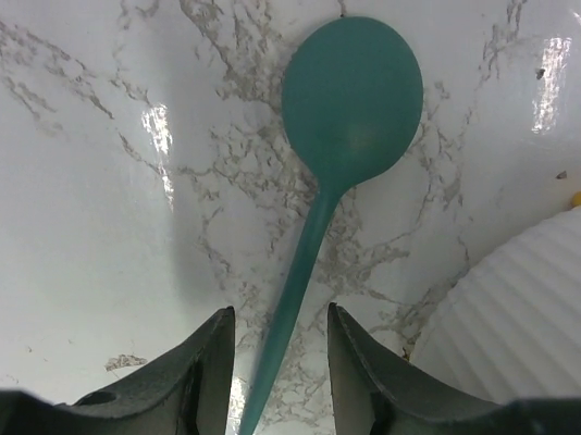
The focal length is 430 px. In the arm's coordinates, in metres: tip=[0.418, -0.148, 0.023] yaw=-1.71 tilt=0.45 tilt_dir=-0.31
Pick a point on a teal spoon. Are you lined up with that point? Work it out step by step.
Teal spoon: pixel (350, 100)
Where the gripper would land: (278, 304)
Error right in the image ≈ 0.020 m
Error up in the image ≈ 0.071 m
Image right, in the arm's axes = (cos(yaw), sin(yaw)) = (cos(-1.71), sin(-1.71)) = (-0.139, -0.990)
Image up, in the arm's axes = (-sin(yaw), cos(yaw)) = (0.990, -0.139)
Move = error right · image right + error up · image up = 0.020 · (-0.139, -0.990) + 0.071 · (0.990, -0.139) = (0.068, -0.030) m
Target = tip + move = (0.418, -0.148) + (0.068, -0.030) = (0.486, -0.178) m
Length of the move = √(0.068² + (-0.030)²) = 0.074 m
Lined up (within 0.02 m)? 0.074 ≥ 0.02, so no
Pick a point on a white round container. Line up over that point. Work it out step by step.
White round container: pixel (546, 309)
Where the gripper would land: (278, 304)
Error right in the image ≈ 0.064 m
Error up in the image ≈ 0.023 m
Image right, in the arm's axes = (cos(yaw), sin(yaw)) = (cos(-1.71), sin(-1.71)) = (-0.139, -0.990)
Image up, in the arm's axes = (-sin(yaw), cos(yaw)) = (0.990, -0.139)
Move = error right · image right + error up · image up = 0.064 · (-0.139, -0.990) + 0.023 · (0.990, -0.139) = (0.014, -0.067) m
Target = tip + move = (0.418, -0.148) + (0.014, -0.067) = (0.432, -0.215) m
Length of the move = √(0.014² + (-0.067)²) = 0.068 m
Lined up before the move (within 0.02 m)? 0.068 ≥ 0.02, so no
